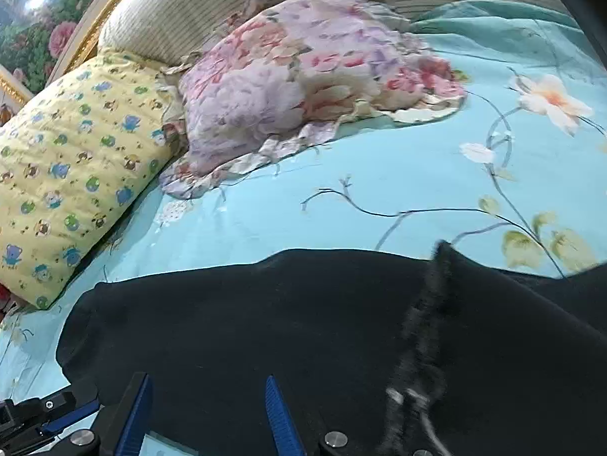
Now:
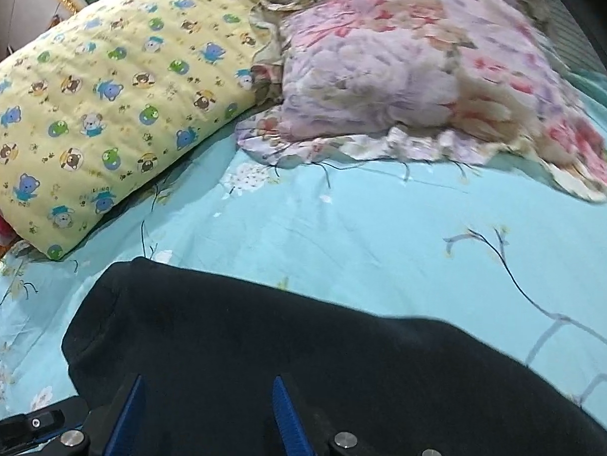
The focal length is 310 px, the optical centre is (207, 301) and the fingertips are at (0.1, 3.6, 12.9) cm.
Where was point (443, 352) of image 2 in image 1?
[282, 265]
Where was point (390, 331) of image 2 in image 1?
[252, 267]
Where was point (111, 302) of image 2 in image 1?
[85, 317]
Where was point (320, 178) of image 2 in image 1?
[218, 196]
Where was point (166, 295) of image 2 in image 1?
[119, 301]
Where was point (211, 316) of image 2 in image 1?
[147, 303]
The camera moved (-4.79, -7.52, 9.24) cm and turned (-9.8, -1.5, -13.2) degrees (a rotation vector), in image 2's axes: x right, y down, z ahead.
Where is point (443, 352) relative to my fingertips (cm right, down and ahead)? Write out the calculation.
Match in image 1: (282, 265)
Lens distortion: too large to triangulate
Depth ≈ 12.3 cm
Right of the camera ≈ 12.0 cm
Down from the camera ≈ 2.6 cm
From the fingertips = (right, down, depth) − fingertips = (12.0, 2.6, 12.3) − (0.1, 3.6, 12.9) = (11.9, -1.0, -0.6) cm
If I closed now, would that point be between the fingertips? no
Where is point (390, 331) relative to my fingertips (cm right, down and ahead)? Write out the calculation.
Match in image 1: (252, 267)
Lens distortion: too large to triangulate
Depth ≈ 14.8 cm
Right of the camera ≈ 10.0 cm
Down from the camera ≈ 1.6 cm
From the fingertips = (right, down, depth) − fingertips = (10.0, 1.6, 14.8) − (0.1, 3.6, 12.9) = (9.9, -2.0, 1.9) cm
If I closed now, would that point be between the fingertips? no
